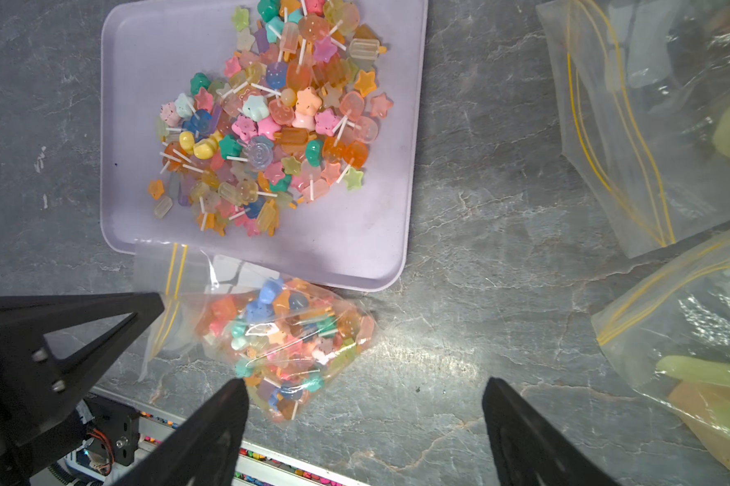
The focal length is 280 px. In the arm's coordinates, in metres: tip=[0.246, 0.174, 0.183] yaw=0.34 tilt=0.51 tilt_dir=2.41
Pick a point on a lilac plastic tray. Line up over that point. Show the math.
Lilac plastic tray: at (340, 242)
Spot straight below the gripper: (410, 294)
Error right in the image ≈ -0.069 m
Error up in the image ≈ 0.046 m
Image right, in the arm's axes = (cos(yaw), sin(yaw)) = (cos(0.34), sin(0.34)) = (0.943, 0.333)
Image up, in the arm's axes = (-sin(yaw), cos(yaw)) = (-0.333, 0.943)
Move = error right × image right + error up × image up = -0.069 × (0.943, 0.333) + 0.046 × (-0.333, 0.943) = (-0.080, 0.020) m
Goal = tip + move = (0.246, 0.174) + (-0.080, 0.020) = (0.166, 0.194) m
Length of the move = √((-0.080)² + 0.020²) = 0.082 m
Lined up before the move (within 0.02 m)? 0.082 ≥ 0.02, so no
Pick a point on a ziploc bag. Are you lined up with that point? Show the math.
Ziploc bag: at (666, 55)
Spot straight below the gripper: (410, 294)
Error right in the image ≈ 0.191 m
Error up in the image ≈ 0.182 m
Image right, in the arm's axes = (cos(yaw), sin(yaw)) = (cos(0.34), sin(0.34)) = (0.943, 0.333)
Image up, in the arm's axes = (-sin(yaw), cos(yaw)) = (-0.333, 0.943)
Move = error right × image right + error up × image up = 0.191 × (0.943, 0.333) + 0.182 × (-0.333, 0.943) = (0.120, 0.235) m
Goal = tip + move = (0.246, 0.174) + (0.120, 0.235) = (0.366, 0.409) m
Length of the move = √(0.120² + 0.235²) = 0.264 m
Lined up (within 0.02 m)? 0.264 ≥ 0.02, so no
